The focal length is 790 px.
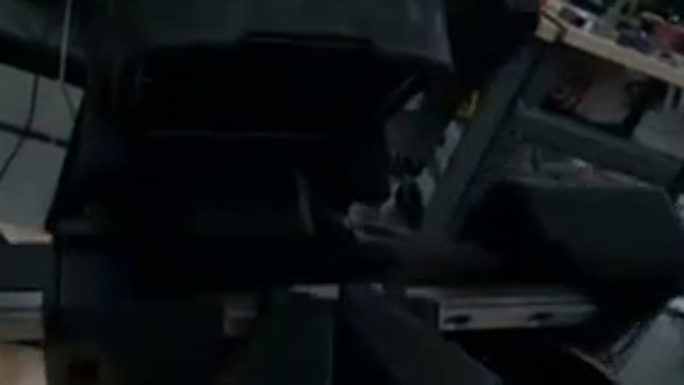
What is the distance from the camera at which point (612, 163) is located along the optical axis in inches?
107.28

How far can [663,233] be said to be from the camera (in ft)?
0.545

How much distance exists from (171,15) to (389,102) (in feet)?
0.123

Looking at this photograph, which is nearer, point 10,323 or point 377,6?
point 377,6

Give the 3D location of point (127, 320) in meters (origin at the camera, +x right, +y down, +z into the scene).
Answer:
(-0.038, 0.023, 0.136)

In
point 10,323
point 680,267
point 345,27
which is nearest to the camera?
point 345,27

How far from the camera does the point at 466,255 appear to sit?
16.4cm

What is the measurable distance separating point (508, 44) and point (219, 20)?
2.94 inches

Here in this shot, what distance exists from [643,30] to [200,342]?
293.0 centimetres

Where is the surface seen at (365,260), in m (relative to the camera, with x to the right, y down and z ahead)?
(0.004, 0.013, 0.154)

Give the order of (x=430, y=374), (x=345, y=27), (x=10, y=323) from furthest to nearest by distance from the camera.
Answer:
(x=10, y=323) > (x=345, y=27) > (x=430, y=374)

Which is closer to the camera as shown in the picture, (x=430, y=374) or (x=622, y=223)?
(x=430, y=374)

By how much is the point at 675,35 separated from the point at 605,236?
3041 millimetres

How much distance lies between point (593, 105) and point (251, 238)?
3003 millimetres

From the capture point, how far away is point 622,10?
9.589 feet

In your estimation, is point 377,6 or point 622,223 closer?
point 377,6

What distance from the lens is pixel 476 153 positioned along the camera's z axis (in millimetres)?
2677

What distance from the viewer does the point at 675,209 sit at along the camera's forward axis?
6.78 inches

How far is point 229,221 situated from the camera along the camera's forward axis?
14.3 centimetres

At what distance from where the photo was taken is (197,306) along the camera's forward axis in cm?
14.0

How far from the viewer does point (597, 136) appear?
2.709m

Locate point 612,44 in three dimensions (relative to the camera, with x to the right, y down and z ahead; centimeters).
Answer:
(81.6, -45.3, 250.2)

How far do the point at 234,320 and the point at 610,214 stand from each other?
0.260ft
